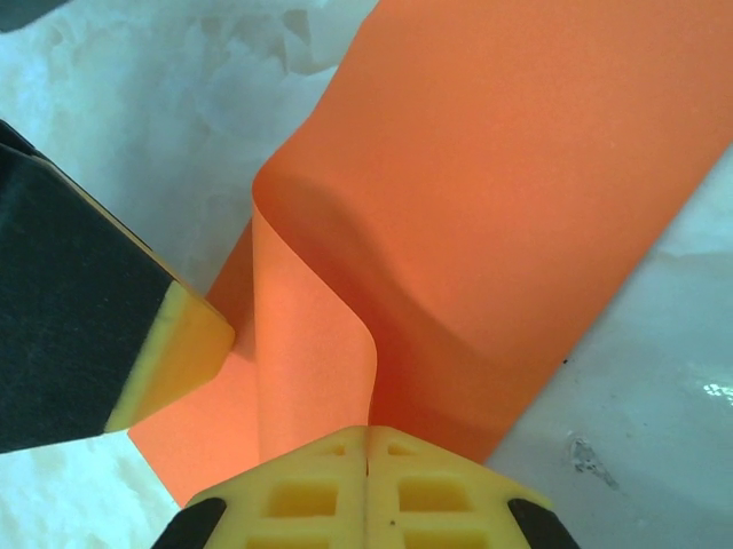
**Point [75, 45]: how much farther than point [173, 491]?**
~4.6 centimetres.

**If I'm looking through this camera, how far away is point [640, 37]?**
~9.6 centimetres.

**please estimate depth for point [318, 231]**
~12.4 centimetres.

**Say the depth of point [408, 219].**
~11.3 centimetres.

**Give me the range from the camera to point [245, 438].**
~13.1 centimetres.

**Looking at this photo, what's the depth of point [237, 440]?**
~13.2 centimetres.

